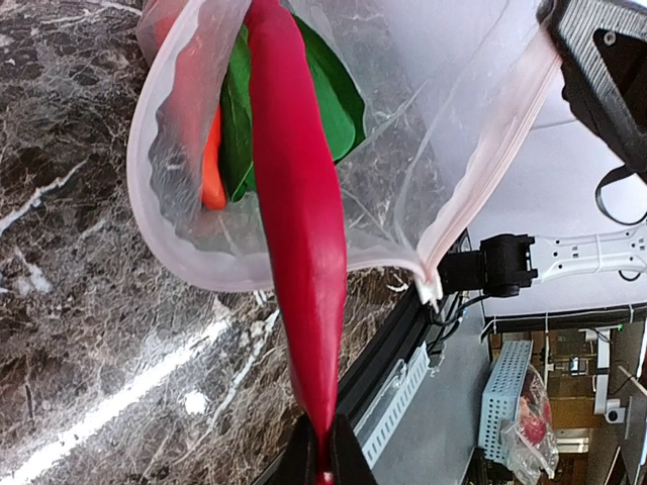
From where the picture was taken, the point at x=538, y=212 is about 59cm away.
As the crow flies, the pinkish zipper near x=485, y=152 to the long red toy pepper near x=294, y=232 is 7cm.
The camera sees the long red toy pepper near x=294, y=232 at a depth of 8cm.
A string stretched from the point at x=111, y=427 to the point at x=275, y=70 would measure 19cm.
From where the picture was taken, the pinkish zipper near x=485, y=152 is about 11cm away.
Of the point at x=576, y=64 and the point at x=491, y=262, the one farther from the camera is the point at x=491, y=262.
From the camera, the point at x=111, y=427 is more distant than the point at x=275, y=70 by 6cm.
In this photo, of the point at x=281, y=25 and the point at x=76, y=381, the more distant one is the point at x=76, y=381.
